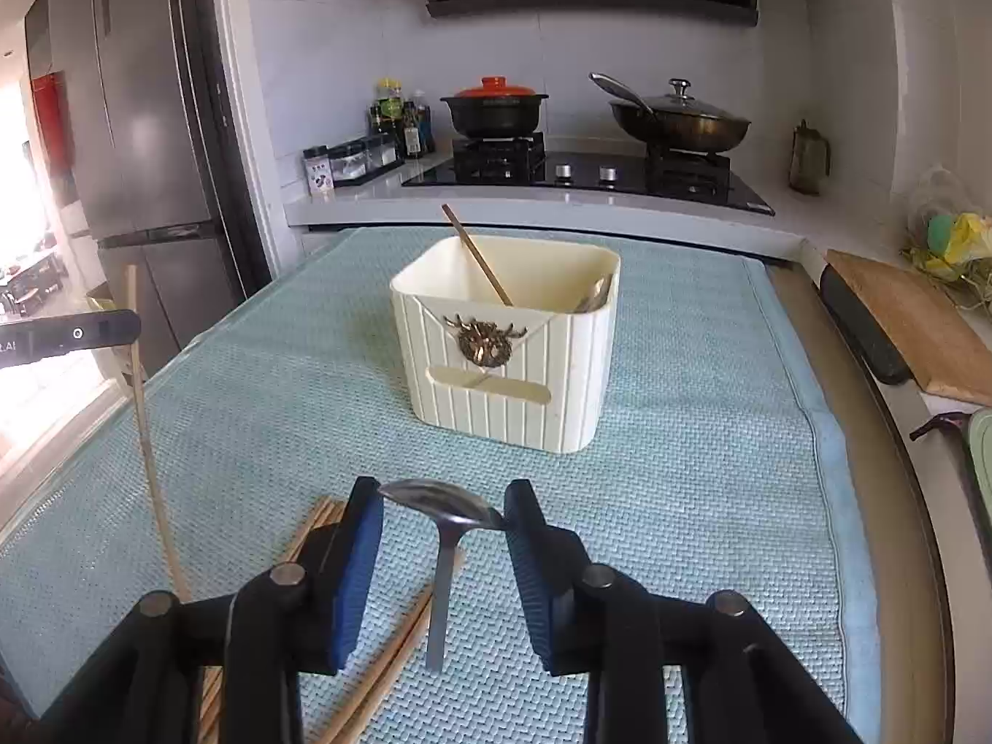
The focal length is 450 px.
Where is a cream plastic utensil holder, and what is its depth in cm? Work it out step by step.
Pixel: (543, 400)
Edge pixels: (397, 330), (610, 352)
Apparent span = sqrt((610 - 397)**2 + (352 - 330)**2) = 214 px
True span ~ 15.4 cm
Distance from the camera = focal length * true span / apparent span = 450 * 15.4 / 214 = 32.4 cm
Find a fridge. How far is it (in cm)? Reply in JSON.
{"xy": [158, 176], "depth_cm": 91.4}
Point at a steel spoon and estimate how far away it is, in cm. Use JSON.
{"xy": [450, 505], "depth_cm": 12.2}
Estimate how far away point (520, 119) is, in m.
0.861
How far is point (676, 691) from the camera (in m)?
0.175
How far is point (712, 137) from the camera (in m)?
0.664
